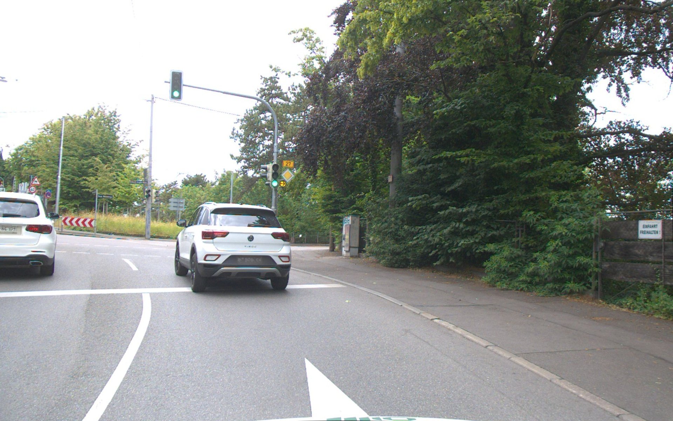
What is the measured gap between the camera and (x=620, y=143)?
55.9 feet

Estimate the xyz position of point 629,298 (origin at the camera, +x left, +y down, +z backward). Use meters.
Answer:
(-4.95, 1.49, -9.76)

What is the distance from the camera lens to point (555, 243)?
10224 millimetres

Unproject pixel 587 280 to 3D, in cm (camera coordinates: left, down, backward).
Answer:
(-433, 122, -997)

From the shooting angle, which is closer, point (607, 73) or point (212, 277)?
point (212, 277)

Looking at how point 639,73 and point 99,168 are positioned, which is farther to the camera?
point 99,168

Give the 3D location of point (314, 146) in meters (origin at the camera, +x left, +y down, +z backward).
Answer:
(0.75, -1.56, -15.22)

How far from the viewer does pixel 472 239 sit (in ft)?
41.4

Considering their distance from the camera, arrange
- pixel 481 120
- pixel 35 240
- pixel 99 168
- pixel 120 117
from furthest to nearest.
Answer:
pixel 120 117 > pixel 99 168 > pixel 481 120 > pixel 35 240

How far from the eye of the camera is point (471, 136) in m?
14.9

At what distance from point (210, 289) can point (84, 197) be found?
50.1 m

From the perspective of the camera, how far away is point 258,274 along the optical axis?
9492mm

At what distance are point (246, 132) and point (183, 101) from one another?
4367cm

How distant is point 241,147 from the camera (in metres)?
64.4

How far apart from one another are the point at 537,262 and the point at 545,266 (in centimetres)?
93

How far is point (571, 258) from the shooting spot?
34.0 feet

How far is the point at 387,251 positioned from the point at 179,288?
6.68 metres

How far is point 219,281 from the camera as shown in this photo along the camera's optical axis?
10009mm

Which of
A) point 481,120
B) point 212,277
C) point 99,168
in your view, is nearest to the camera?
point 212,277

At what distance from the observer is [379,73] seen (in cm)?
1370

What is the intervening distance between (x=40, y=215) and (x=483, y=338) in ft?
28.0

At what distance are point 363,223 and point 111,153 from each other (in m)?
39.9

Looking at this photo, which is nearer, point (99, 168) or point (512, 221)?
point (512, 221)
